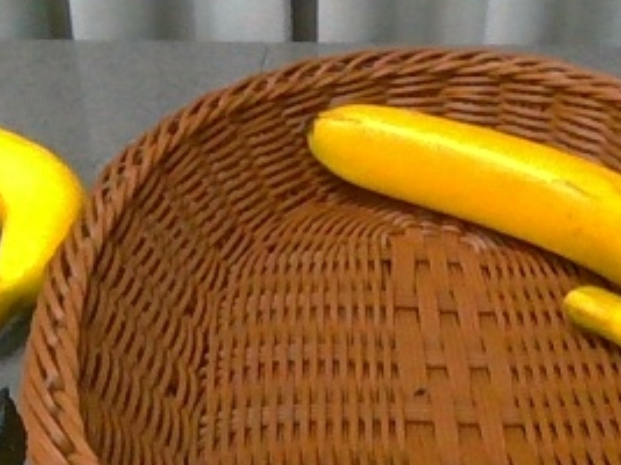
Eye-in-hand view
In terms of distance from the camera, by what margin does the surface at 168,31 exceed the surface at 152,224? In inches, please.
12.7 inches.
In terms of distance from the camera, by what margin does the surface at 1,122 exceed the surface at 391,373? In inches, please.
7.8 inches.
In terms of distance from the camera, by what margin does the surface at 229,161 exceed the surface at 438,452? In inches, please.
4.0 inches.
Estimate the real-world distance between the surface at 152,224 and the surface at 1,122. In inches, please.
8.8 inches.
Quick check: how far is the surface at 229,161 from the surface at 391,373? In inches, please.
4.8 inches.
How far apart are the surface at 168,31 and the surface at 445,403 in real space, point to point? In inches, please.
17.2 inches.
